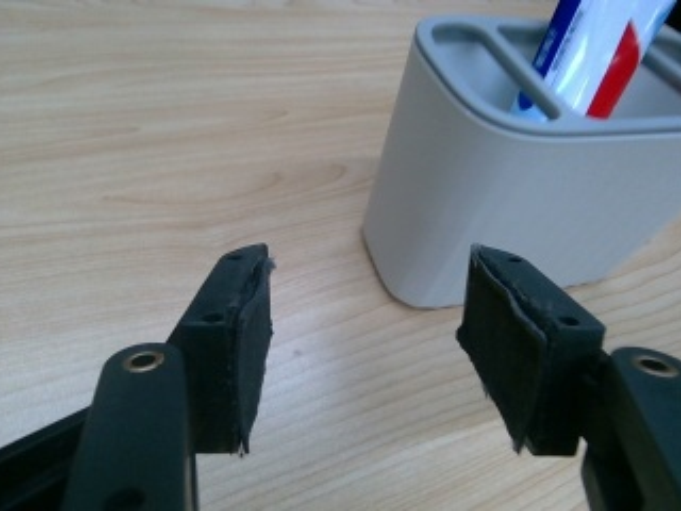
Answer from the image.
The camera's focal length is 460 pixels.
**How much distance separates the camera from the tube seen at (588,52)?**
19.0 cm

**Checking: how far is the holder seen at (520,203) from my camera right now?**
17.7 cm

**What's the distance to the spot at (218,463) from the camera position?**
17.3 cm

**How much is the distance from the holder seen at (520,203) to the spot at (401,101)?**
6.3 cm

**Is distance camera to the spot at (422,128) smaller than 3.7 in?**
no

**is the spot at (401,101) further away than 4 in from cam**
yes

